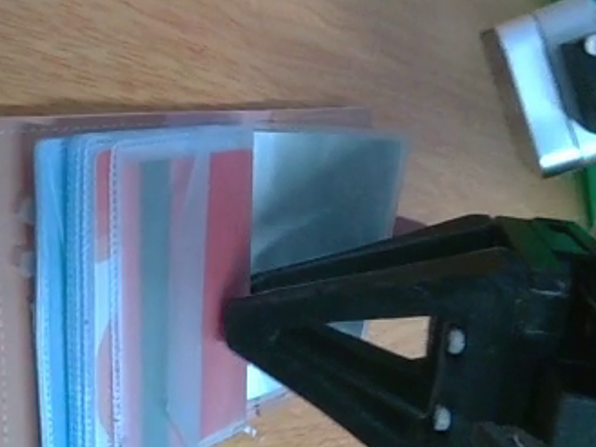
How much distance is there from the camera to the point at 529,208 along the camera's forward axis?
1.377 feet

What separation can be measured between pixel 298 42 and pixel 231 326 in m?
0.097

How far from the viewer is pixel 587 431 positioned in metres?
0.160

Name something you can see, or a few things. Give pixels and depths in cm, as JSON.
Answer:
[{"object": "red credit card", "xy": [224, 228], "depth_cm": 20.1}, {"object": "grey card", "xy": [333, 193], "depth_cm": 24.1}]

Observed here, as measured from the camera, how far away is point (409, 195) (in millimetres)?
311

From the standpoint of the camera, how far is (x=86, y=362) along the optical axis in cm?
16.8

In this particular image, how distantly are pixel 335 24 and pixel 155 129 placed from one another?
96 millimetres

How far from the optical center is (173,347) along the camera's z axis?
0.190 meters

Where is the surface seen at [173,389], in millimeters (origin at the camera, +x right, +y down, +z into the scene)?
(-34, 45, 192)

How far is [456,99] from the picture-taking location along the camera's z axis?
33.2 cm

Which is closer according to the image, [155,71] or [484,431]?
[484,431]

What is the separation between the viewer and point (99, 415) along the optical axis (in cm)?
17.3

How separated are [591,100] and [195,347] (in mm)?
117

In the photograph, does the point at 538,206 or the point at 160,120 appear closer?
the point at 160,120

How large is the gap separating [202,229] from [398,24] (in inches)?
5.38

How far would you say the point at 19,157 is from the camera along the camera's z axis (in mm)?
154

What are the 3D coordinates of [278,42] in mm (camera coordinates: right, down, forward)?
(-7, -58, 229)

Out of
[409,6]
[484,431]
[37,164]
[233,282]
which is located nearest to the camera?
[484,431]
